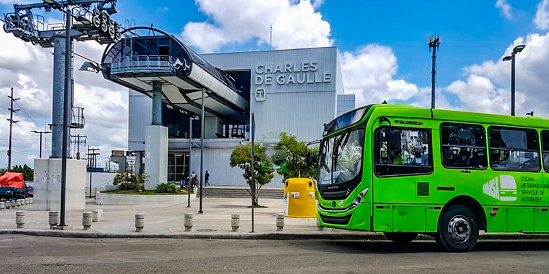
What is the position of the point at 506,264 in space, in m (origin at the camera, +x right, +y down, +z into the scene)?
(4.63, 2.55, 9.60)

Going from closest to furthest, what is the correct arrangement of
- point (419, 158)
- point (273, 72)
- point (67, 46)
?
point (419, 158)
point (67, 46)
point (273, 72)

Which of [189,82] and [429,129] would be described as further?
[189,82]

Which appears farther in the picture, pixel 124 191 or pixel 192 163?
pixel 192 163

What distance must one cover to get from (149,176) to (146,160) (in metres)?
1.54

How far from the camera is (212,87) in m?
43.8

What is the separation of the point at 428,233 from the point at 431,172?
4.58ft

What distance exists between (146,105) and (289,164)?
29.8m

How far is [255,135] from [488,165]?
38.8 metres

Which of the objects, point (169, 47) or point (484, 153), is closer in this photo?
point (484, 153)

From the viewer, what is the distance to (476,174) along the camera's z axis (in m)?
11.3

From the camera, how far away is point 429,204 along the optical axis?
10.9m

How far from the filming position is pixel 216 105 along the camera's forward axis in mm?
51000

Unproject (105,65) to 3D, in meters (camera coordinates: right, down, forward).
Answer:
(-13.75, -5.81, 39.06)

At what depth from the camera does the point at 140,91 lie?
4344 centimetres

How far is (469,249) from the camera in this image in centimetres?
1112

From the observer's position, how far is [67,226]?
16125 mm

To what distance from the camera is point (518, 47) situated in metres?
18.8

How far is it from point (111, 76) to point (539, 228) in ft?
113

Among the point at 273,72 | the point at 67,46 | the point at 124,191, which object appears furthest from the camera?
the point at 273,72

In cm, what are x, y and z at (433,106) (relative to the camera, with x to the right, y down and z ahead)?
(914, -174, 2758)

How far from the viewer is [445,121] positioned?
11.4 meters

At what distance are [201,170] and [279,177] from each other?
24527 millimetres
